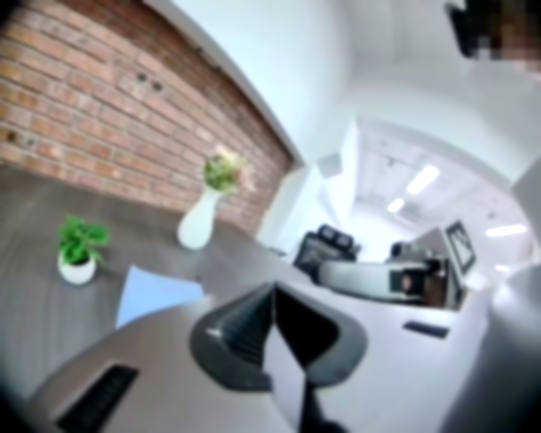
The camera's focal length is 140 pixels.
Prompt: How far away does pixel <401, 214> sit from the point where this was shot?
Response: 397.3 cm

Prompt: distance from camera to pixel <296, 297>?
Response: 8.0 cm

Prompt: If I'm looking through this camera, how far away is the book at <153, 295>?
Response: 19.2 cm

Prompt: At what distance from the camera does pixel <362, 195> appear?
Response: 485.1 cm

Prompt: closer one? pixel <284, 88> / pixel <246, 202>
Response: pixel <284, 88>

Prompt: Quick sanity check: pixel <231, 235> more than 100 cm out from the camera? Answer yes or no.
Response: no

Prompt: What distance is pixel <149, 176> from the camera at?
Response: 47.5 cm

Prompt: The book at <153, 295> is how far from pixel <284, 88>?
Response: 96.7 cm

